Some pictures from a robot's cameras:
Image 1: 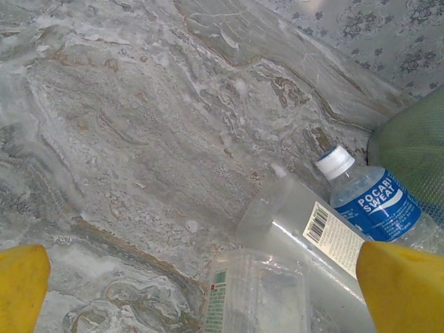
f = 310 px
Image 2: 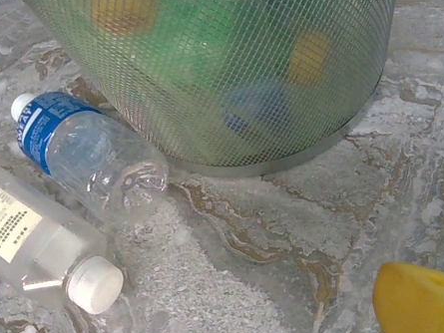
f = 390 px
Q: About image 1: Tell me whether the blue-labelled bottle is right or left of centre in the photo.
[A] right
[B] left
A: [A]
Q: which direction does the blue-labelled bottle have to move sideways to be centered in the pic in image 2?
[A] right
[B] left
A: [A]
